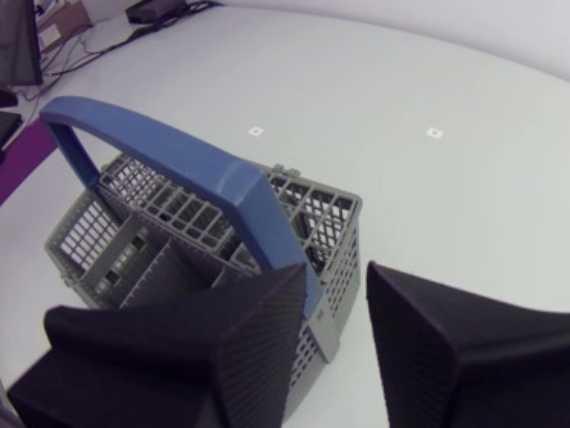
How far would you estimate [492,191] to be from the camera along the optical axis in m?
0.324

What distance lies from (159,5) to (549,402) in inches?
44.71

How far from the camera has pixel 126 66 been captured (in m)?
0.734

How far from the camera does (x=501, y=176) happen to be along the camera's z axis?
1.092 ft

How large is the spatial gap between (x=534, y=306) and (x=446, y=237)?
0.110 metres

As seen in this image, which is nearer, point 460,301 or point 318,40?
point 460,301

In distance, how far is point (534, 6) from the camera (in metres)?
0.377

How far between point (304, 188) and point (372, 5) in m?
0.570

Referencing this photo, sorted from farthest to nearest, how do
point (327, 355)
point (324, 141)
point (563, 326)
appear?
point (324, 141) > point (327, 355) > point (563, 326)

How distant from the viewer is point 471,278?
0.277 metres

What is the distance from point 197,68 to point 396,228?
511 mm

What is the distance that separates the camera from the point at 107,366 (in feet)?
0.143

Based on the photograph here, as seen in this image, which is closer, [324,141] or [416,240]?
[416,240]

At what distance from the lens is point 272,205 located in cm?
12.0

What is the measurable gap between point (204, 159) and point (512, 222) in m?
0.315

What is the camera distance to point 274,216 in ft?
0.400

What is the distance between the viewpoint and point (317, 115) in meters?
0.459

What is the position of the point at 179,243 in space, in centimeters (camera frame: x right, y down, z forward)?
(-6.9, 2.0, 22.0)

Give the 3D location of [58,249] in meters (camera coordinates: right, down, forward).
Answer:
(-0.192, 0.034, 0.247)

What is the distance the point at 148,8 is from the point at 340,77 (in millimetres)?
751

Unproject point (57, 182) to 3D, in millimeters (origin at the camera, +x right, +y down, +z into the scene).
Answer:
(-394, -41, 502)

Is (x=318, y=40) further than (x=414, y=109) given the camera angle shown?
Yes

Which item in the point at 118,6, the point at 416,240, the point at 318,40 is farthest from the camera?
the point at 118,6
